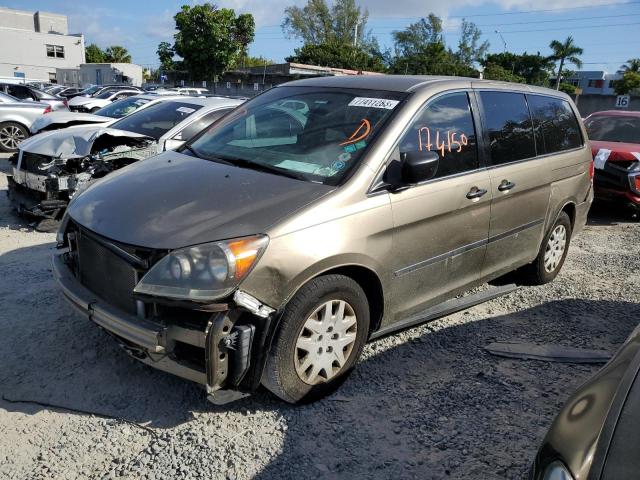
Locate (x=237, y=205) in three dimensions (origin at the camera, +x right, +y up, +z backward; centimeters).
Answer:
(-44, 18, -288)

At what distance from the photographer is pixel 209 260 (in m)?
2.57

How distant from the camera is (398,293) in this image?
11.0 ft

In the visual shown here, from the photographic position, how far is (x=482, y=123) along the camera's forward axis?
3.95 metres

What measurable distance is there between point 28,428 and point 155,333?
921 mm

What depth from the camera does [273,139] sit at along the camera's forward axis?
12.2 feet

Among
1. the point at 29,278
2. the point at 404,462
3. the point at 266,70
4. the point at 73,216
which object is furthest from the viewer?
the point at 266,70

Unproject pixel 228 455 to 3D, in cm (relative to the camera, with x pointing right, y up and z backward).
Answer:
(-45, -107, -268)

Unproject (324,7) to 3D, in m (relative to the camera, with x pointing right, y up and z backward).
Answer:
(0.60, 31.16, -72.38)

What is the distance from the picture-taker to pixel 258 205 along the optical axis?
113 inches

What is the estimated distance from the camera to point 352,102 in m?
3.61

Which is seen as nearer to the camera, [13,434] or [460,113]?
[13,434]

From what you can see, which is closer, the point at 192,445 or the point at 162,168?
the point at 192,445

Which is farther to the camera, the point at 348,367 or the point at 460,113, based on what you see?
the point at 460,113

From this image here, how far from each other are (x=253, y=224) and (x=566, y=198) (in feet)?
11.2

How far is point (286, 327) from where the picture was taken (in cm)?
274

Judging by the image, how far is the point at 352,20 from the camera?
71.2 meters

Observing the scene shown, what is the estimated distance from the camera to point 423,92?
3566 millimetres

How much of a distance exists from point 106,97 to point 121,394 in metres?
21.0

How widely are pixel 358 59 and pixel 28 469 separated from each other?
5457cm

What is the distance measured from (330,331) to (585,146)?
3718 millimetres

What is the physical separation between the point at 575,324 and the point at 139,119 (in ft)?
18.8

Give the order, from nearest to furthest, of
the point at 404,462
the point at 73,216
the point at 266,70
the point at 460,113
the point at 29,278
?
the point at 404,462, the point at 73,216, the point at 460,113, the point at 29,278, the point at 266,70
